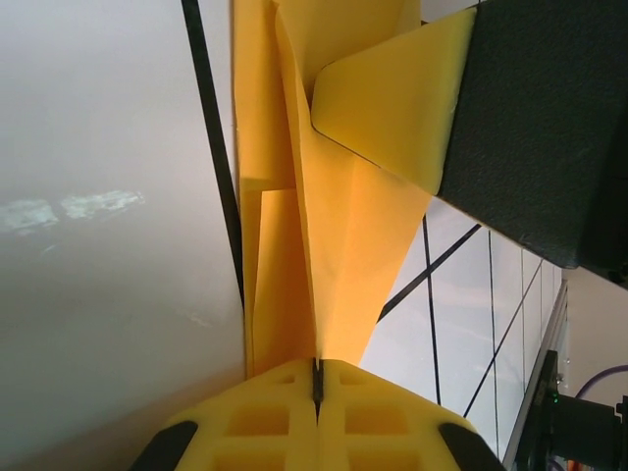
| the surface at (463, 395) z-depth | 8.5in |
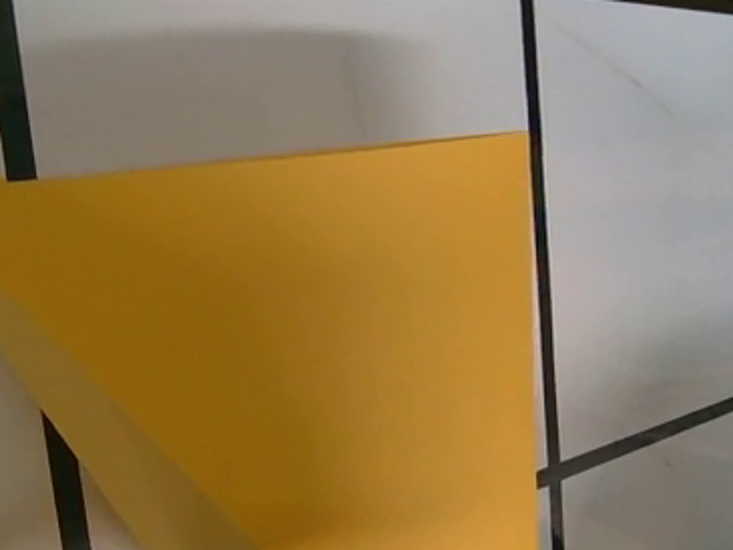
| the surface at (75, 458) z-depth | 4.2in |
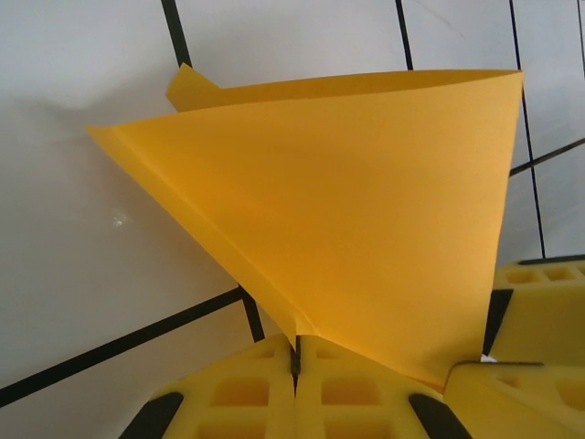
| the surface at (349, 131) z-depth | 3.0in |
